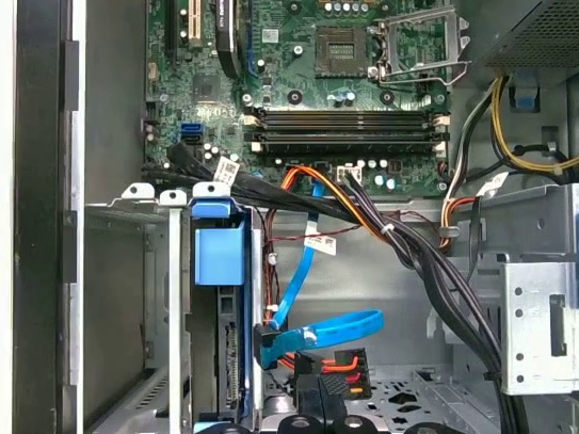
> Distance from the surface at <20, 60> to the disk at <231, 346>?
~15.7 centimetres.
> What is the distance between the camera and the surface at <523, 354>?
~18.9 centimetres.
> How far does the disk at <231, 346> lie from the point of view of this shot?
~19.9 centimetres.
> Please report the distance between the lens and the surface at <256, 341>.
~19.7 centimetres.
> Camera-to-surface at <118, 159> range?
~27.7 centimetres.
